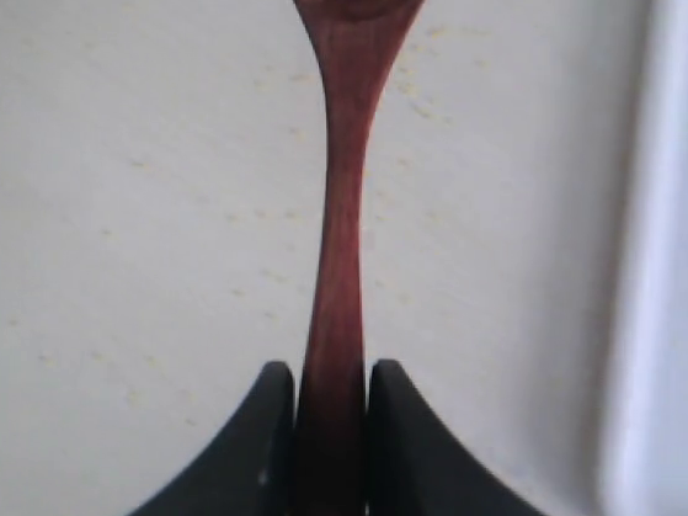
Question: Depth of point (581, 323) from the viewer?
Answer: 19.7 cm.

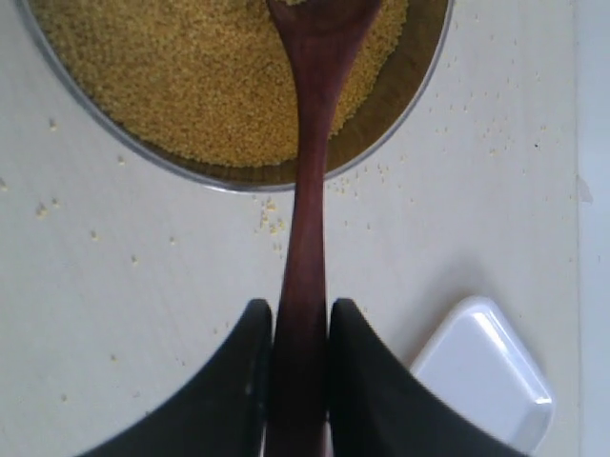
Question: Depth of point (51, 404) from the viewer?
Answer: 18.9 cm.

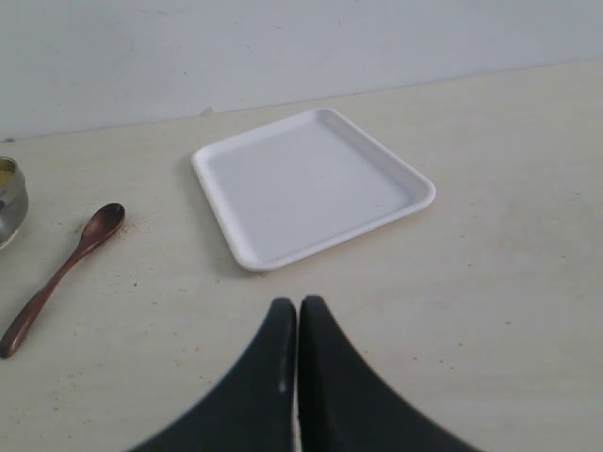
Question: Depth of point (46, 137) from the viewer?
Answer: 73.0 cm.

